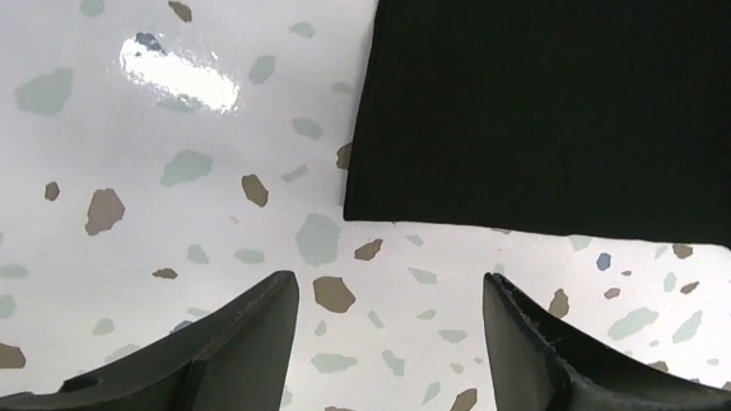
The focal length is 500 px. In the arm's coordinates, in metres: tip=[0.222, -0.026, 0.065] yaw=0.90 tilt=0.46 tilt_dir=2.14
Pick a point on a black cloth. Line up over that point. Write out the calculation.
Black cloth: at (592, 56)
Where the gripper would land: (371, 204)
Error right in the picture ≈ 0.087 m
Error up in the picture ≈ 0.058 m
Picture right, in the arm's axes = (cos(yaw), sin(yaw)) = (cos(0.90), sin(0.90)) = (0.622, 0.783)
Picture up, in the arm's axes = (-sin(yaw), cos(yaw)) = (-0.783, 0.622)
Move = error right × picture right + error up × picture up = 0.087 × (0.622, 0.783) + 0.058 × (-0.783, 0.622) = (0.009, 0.104) m
Goal = tip + move = (0.222, -0.026) + (0.009, 0.104) = (0.231, 0.078) m
Length of the move = √(0.009² + 0.104²) = 0.104 m
Lined up to begin with (within 0.02 m)? 0.104 ≥ 0.02, so no
